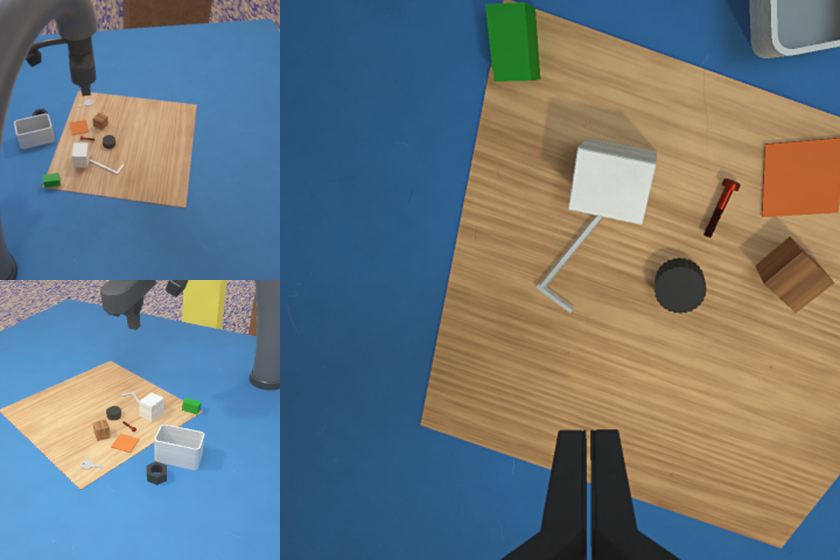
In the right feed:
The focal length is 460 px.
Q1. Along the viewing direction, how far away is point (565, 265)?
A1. 338 millimeters

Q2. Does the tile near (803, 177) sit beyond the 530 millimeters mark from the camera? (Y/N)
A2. N

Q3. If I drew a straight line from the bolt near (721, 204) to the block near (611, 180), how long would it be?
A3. 80 millimeters

